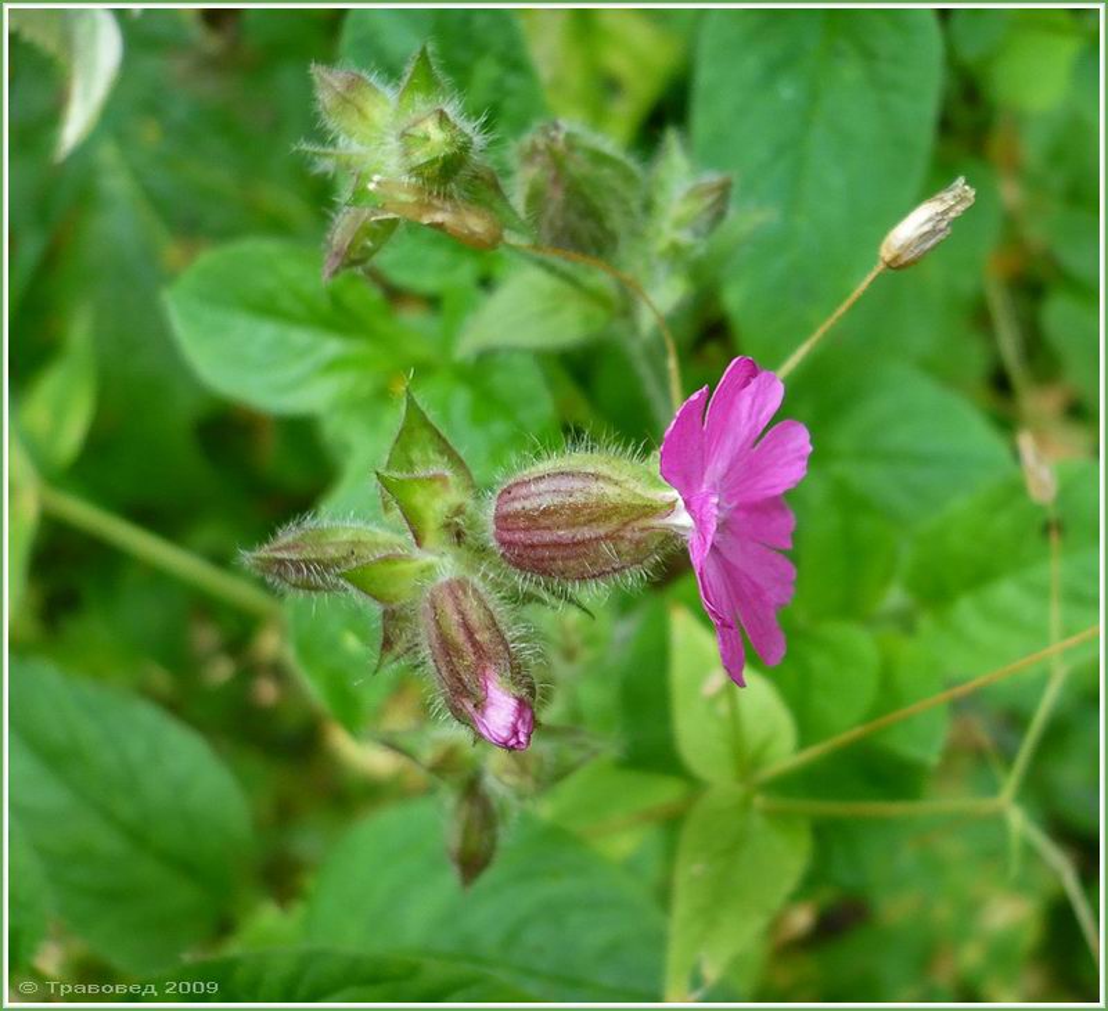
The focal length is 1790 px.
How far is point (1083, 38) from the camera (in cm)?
16.8
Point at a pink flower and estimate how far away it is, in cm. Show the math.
Pixel: (740, 504)
Opposite edges: (731, 363), (743, 682)
Size in the image = sqrt((743 - 731)^2 + (682 - 363)^2) = 319 px
True size ≈ 2.2 cm
Distance = focal length * true size / size in the image = 1790 * 2.2 / 319 = 12.3 cm
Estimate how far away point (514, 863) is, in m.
0.154
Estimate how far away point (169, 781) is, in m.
0.169
